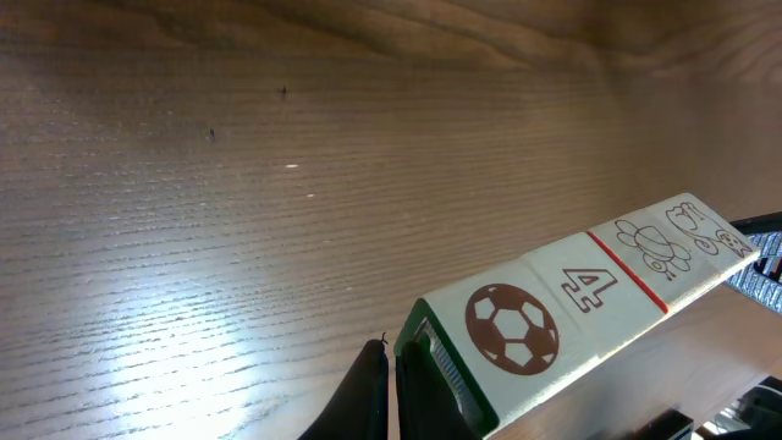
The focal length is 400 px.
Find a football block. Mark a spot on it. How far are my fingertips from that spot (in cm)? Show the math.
Where the fingertips would meet: pixel (390, 361), depth ≈ 9.5 cm
Football block: pixel (530, 322), depth ≈ 8.6 cm
Forward = object depth - fingertip depth = 8.6 - 9.5 = -0.9 cm
Right of the fingertips ≈ 3.0 cm
Down from the fingertips ≈ -1.2 cm
Distance = √(forward² + right² + down²) = √((-0.9)² + 3.0² + (-1.2)²) = 3.4 cm
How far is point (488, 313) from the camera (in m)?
0.085
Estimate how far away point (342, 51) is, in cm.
19.7
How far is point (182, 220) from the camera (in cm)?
17.7
